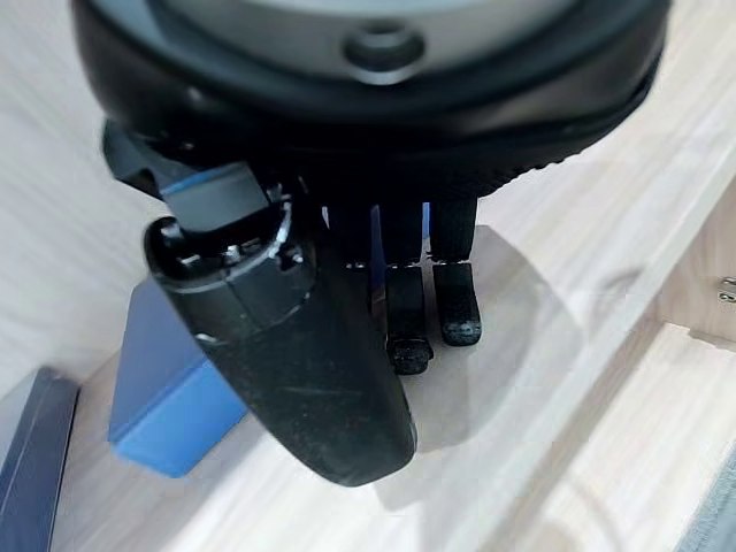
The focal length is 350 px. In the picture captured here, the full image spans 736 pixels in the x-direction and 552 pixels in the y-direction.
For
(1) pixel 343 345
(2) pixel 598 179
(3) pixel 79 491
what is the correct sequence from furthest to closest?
1. (3) pixel 79 491
2. (2) pixel 598 179
3. (1) pixel 343 345

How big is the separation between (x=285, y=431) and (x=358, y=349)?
25mm

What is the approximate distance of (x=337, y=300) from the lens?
6.5 centimetres

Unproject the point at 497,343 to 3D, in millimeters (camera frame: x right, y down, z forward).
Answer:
(56, 24, 149)

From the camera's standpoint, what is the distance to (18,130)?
25.6cm

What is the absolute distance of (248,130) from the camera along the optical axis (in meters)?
0.048

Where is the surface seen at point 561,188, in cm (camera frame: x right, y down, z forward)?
(10.7, -5.4, 19.0)

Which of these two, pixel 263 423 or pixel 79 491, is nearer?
pixel 263 423

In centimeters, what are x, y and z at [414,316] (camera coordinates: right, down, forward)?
(1.9, 1.2, 13.8)

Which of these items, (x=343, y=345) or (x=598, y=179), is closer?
(x=343, y=345)

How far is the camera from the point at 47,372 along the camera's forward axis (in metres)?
0.315

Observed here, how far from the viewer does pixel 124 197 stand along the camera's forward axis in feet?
0.999

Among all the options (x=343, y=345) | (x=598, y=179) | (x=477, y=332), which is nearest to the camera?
(x=343, y=345)

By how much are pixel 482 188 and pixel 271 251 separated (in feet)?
0.159

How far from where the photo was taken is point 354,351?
0.070 metres

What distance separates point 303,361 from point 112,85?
0.050m

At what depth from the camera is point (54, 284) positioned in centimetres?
29.7

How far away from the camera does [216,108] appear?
45mm

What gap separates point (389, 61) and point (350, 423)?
0.067 meters

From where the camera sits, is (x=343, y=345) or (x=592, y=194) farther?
(x=592, y=194)

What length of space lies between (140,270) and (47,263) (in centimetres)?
6.7

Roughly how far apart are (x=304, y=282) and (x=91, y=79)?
0.135ft

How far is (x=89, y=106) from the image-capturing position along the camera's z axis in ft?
0.901
